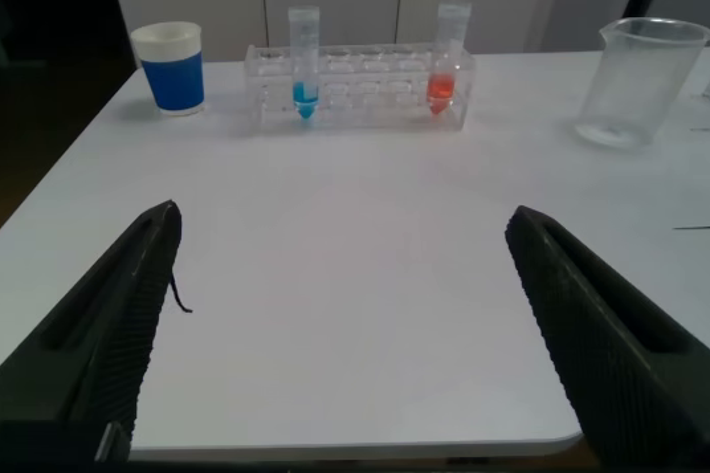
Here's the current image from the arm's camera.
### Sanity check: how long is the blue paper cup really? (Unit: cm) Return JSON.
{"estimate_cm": 10.7}

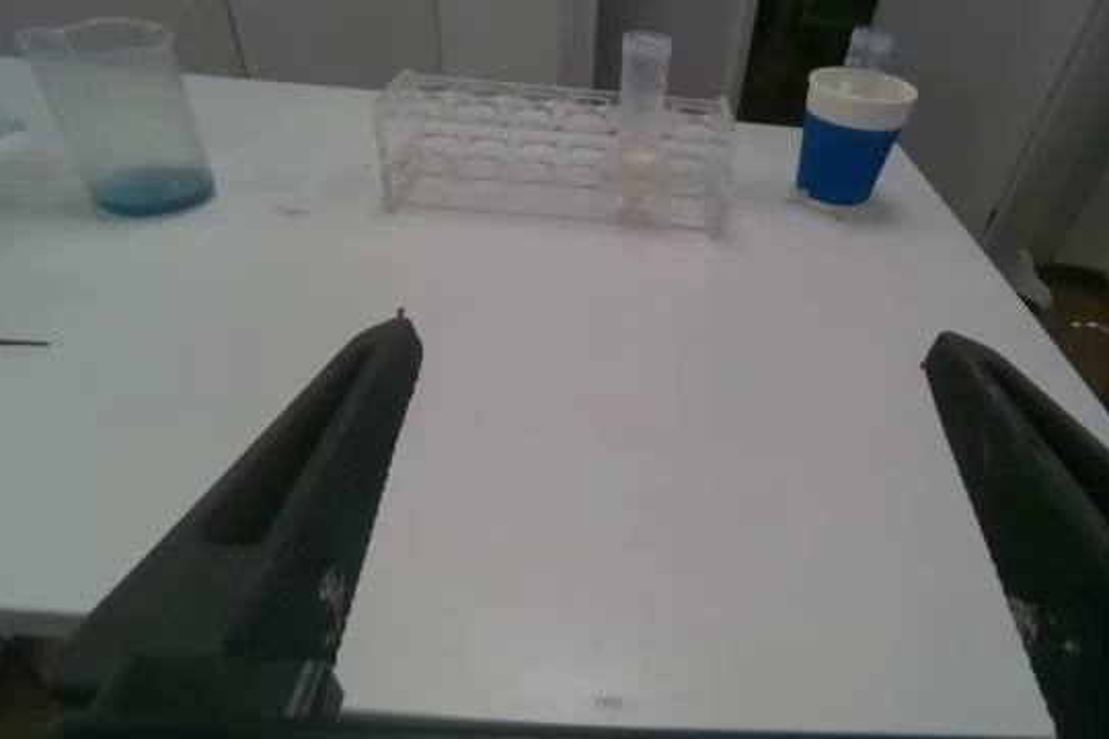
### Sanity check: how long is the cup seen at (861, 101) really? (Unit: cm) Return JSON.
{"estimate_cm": 9.6}

